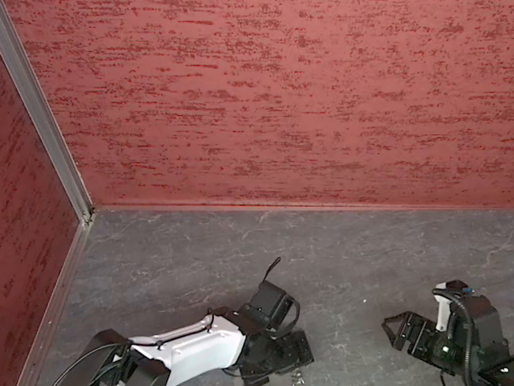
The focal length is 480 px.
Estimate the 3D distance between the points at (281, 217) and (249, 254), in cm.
14.5
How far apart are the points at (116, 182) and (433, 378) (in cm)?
87.9
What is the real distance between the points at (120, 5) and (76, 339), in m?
0.654
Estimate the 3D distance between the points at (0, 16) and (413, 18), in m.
0.755
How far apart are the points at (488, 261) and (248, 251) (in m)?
0.571
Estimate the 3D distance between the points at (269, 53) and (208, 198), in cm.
43.4
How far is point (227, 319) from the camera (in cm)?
68.6
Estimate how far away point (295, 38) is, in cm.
91.8
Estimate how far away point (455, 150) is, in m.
1.129
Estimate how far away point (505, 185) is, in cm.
121.1
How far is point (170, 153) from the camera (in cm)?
114.1
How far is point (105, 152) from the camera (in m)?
1.151
